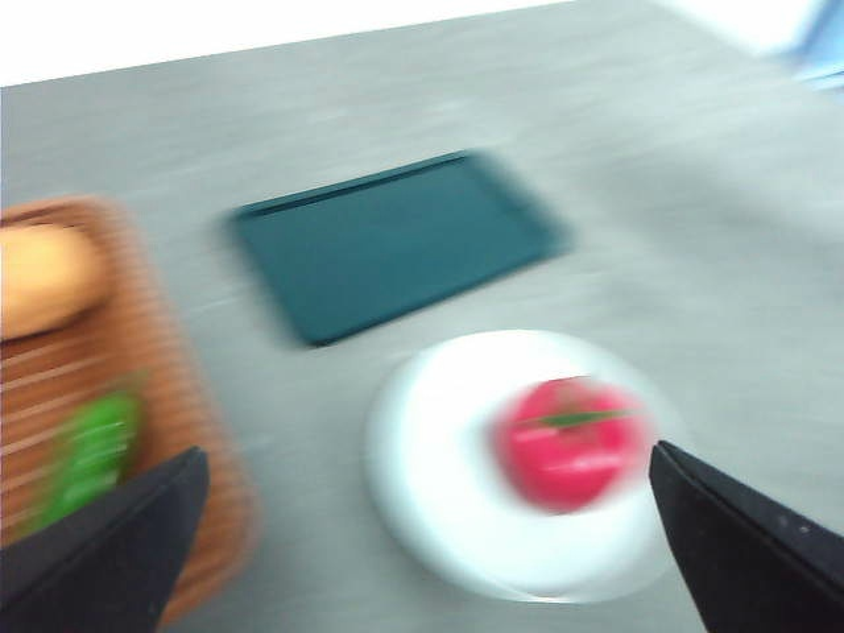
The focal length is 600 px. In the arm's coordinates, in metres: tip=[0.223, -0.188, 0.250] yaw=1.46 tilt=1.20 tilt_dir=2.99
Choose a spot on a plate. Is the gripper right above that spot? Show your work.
Plate: at (437, 487)
Going straight down, the gripper lands: below the image
Error right in the image ≈ 0.024 m
Error up in the image ≈ 0.131 m
Image right, in the arm's axes = (cos(yaw), sin(yaw)) = (cos(1.46), sin(1.46)) = (0.111, 0.994)
Image up, in the arm's axes = (-sin(yaw), cos(yaw)) = (-0.994, 0.111)
Move = error right · image right + error up · image up = 0.024 · (0.111, 0.994) + 0.131 · (-0.994, 0.111) = (-0.128, 0.038) m
Goal = tip + move = (0.223, -0.188) + (-0.128, 0.038) = (0.095, -0.150) m
Distance to move = √((-0.128)² + 0.038²) = 0.134 m
Lined up (within 0.02 m)? 0.134 ≥ 0.02, so no
